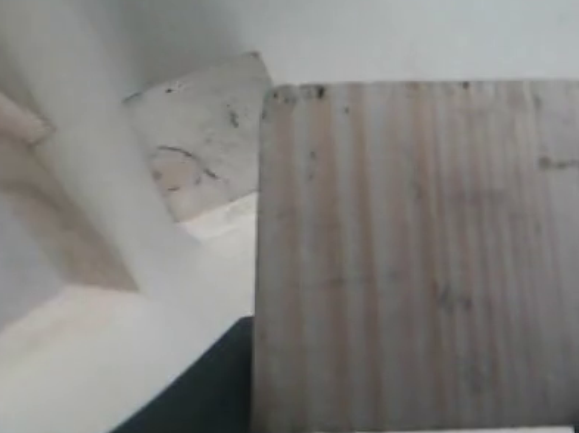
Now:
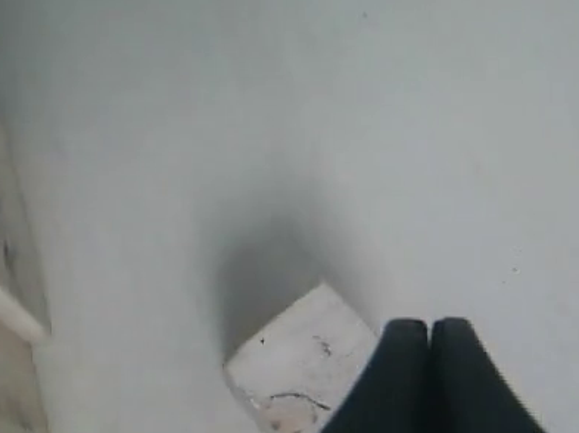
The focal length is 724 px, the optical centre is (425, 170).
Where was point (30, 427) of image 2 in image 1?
[60, 208]
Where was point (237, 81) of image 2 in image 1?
out of view
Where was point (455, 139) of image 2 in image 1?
out of view
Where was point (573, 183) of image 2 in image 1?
out of view
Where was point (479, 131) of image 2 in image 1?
out of view
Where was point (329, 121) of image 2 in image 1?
out of view
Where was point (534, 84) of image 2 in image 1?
out of view
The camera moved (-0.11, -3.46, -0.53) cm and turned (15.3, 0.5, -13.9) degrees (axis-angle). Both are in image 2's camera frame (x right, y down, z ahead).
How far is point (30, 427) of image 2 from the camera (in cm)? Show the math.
Same point in image 1: (60, 208)
Lens distortion: small
Without the rotation = (60, 208) rotated by (-15.3, -0.5, 13.9) degrees = (17, 312)
Shift in y = 312 − 427 = -115 px
Pixels from centre = 312 − 170 = 142 px
Depth = (focal length × move down − pixels from centre × move ahead) ÷ shift = (724 × (-3.46) − 142 × (-0.53)) ÷ (-115) = (-2505.04 − (-75.26)) ÷ (-115) = -2429.78 ÷ (-115) = 21.1 cm
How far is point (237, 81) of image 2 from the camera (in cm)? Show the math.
Same point in image 1: out of view, so can't triangulate
Depth ≈ 29.6 cm
